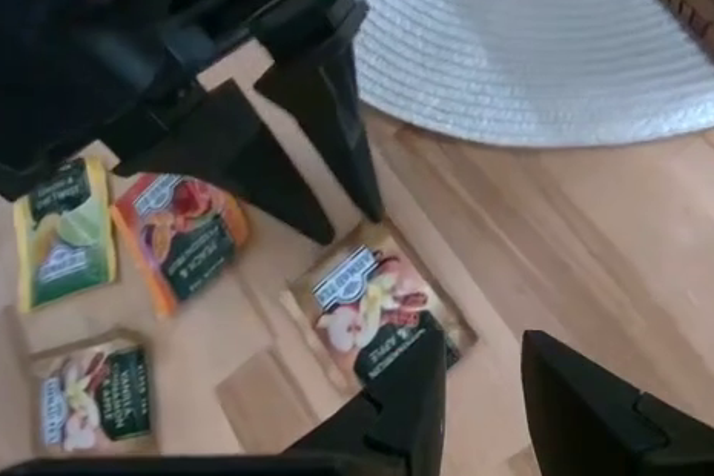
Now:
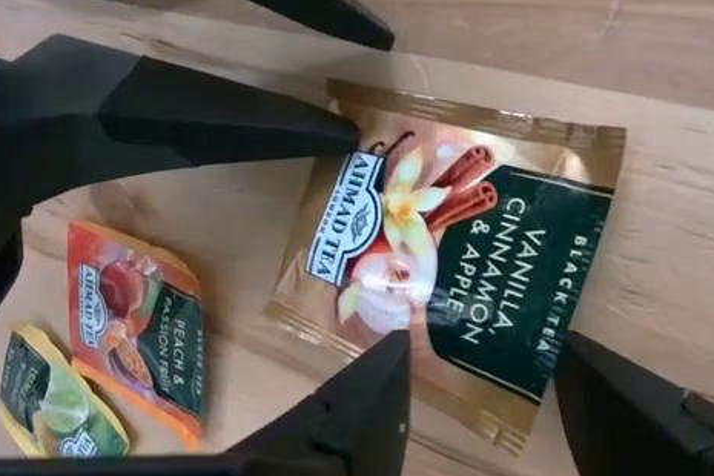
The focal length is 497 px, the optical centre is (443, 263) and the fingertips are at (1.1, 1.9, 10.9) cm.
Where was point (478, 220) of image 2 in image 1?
[403, 329]
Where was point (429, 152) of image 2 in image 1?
[401, 278]
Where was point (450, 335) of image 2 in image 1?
[362, 366]
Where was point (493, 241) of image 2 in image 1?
[403, 342]
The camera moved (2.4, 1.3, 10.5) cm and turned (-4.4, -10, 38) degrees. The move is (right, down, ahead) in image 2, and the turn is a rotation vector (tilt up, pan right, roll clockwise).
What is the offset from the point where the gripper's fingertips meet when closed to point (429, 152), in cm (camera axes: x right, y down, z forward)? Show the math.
Match in image 1: (401, 278)
Lens distortion: small
Without the rotation = (401, 278) rotated by (4.4, 10, -38) degrees = (488, 237)
Shift in y = 237 - 152 = 85 px
Pixels from centre = 237 - 263 = -26 px
Depth = (focal length * move down - pixels from centre * move ahead) / shift = (497 * 1.3 - (-26) * 10.5) / 85 = (646.1 - (-273)) / 85 = 919.1 / 85 = 10.8 cm
Right of the camera = (x - centre x) * depth / focal length = (429 - 443) * 10.8 / 497 = -0.3 cm
Down from the camera = (y - centre y) * depth / focal length = (152 - 263) * 10.8 / 497 = -2.4 cm
From the fingertips = (right, down, depth) - fingertips = (-0.3, -2.4, 10.8) - (1.1, 1.9, 10.9) = (-1.4, -4.3, -0.1) cm
Between the fingers? no
